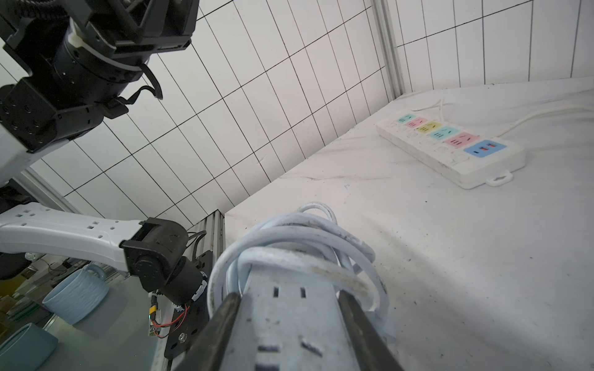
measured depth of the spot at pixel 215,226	588 mm
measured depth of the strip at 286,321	73 mm
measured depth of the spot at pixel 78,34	183 mm
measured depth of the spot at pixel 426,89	641 mm
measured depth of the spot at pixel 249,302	80 mm
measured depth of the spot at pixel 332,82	665 mm
